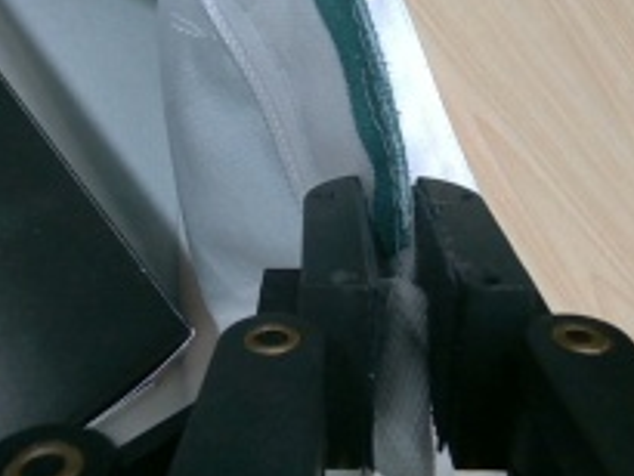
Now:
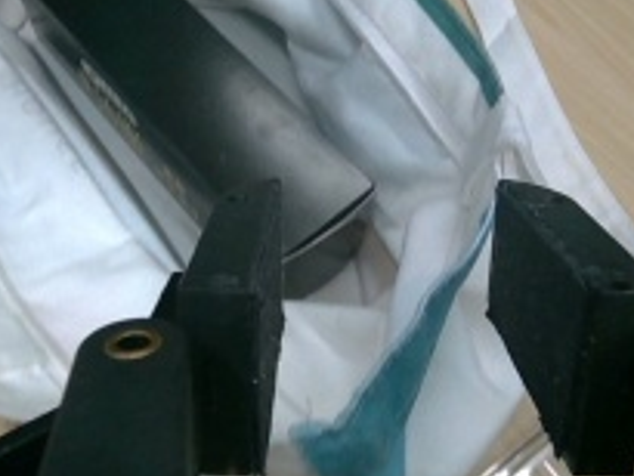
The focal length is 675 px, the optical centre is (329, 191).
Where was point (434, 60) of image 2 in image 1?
[312, 120]
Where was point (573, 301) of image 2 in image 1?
on the gripper
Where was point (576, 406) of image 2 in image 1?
on the gripper
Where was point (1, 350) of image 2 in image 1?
out of view
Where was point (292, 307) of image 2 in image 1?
out of view
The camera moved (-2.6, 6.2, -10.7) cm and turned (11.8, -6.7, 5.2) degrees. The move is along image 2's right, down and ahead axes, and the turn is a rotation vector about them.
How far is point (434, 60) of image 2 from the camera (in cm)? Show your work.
In image 1: (312, 120)
Lens distortion: small
Without the rotation = (312, 120) rotated by (-11.8, 6.7, -5.2) degrees = (391, 258)
Disparity in y = 258 - 60 = 198 px
Pixels from centre = 258 - 191 = 67 px
Depth = (focal length * move down - pixels from centre * move ahead) / disparity = (675 * 6.2 - 67 * (-10.7)) / 198 = (4185 - (-716.9)) / 198 = 4901.9 / 198 = 24.8 cm
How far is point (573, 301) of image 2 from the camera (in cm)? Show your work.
In image 1: it moves with the camera, so can't triangulate
Estimated depth: about 7.5 cm
